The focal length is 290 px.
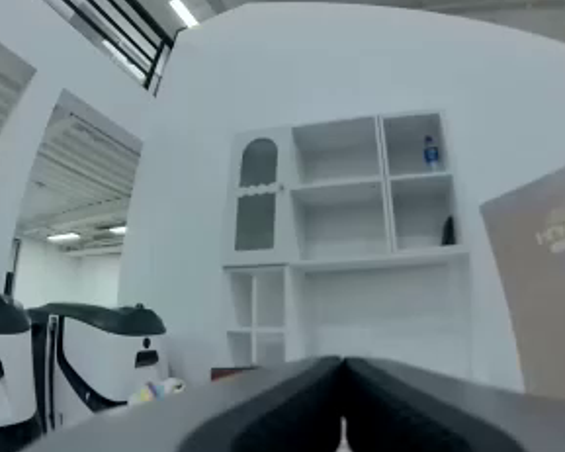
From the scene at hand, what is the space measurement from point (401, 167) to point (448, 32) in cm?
117.9

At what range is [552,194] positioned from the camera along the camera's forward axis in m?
0.256

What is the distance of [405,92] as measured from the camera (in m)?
1.550

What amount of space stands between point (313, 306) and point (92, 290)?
471.5cm

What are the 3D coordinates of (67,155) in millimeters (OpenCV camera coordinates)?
(-2419, -745, 2969)

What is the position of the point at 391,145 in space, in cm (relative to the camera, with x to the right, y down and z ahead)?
(55.7, -41.6, 141.1)

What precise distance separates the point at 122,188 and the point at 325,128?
3226 millimetres

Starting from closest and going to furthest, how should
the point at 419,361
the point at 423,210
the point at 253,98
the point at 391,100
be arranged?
the point at 419,361
the point at 423,210
the point at 391,100
the point at 253,98

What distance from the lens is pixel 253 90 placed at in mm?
2051

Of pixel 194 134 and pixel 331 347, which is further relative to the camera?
pixel 194 134

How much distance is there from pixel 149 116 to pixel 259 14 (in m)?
1.384

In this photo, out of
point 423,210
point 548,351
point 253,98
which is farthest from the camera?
point 253,98

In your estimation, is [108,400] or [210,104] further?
[210,104]

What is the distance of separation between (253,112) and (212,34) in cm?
138.0

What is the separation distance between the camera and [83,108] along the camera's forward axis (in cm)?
198.1

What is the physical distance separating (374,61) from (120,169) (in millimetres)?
2894

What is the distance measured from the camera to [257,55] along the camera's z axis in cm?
218.8

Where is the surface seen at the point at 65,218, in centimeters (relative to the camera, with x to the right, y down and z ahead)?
(-384.0, -10.2, 477.4)

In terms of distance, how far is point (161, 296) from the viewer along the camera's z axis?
1860mm

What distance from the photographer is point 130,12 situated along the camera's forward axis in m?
2.598

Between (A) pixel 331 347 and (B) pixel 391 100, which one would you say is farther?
(B) pixel 391 100

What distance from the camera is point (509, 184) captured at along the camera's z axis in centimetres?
117.5

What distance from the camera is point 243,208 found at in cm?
136.2
